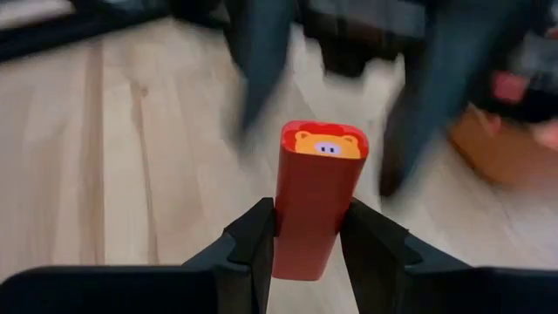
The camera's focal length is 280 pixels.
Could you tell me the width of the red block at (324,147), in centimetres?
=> 2.3cm
